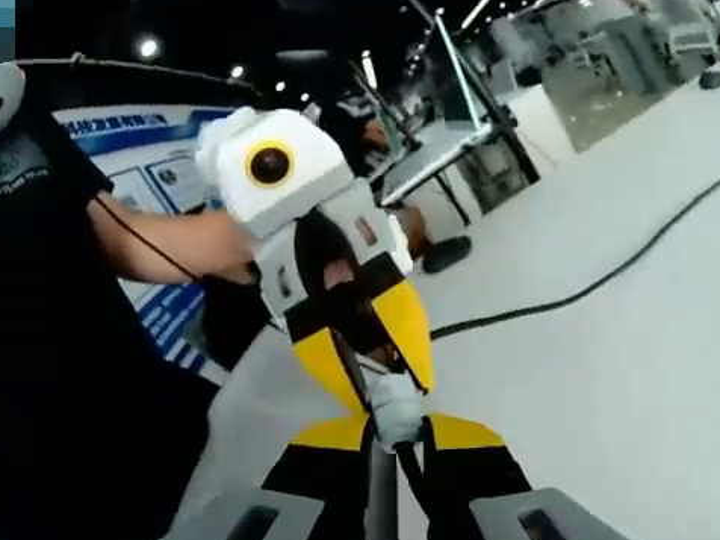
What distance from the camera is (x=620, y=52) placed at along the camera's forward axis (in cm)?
187.5

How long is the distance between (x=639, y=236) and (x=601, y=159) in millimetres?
278

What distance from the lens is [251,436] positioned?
281 millimetres

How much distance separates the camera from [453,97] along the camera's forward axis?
0.591m

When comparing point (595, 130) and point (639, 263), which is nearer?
point (639, 263)

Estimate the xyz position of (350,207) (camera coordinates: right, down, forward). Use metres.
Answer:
(-0.006, -0.035, 0.179)

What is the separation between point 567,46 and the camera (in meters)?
3.062

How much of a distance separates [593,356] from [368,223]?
23.3 cm

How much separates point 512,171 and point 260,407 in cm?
262.3

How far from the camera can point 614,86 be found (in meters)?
2.533

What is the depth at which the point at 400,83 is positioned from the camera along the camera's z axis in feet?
12.630

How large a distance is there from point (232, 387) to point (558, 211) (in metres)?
0.520

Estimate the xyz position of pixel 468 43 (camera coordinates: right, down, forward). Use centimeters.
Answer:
(147.7, -324.7, 354.1)

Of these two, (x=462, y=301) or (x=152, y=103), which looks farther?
(x=152, y=103)

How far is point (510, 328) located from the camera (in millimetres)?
328

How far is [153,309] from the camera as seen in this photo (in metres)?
1.268

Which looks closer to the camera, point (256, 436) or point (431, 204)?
point (256, 436)

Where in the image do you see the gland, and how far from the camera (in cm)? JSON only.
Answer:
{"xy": [395, 412], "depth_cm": 11.0}
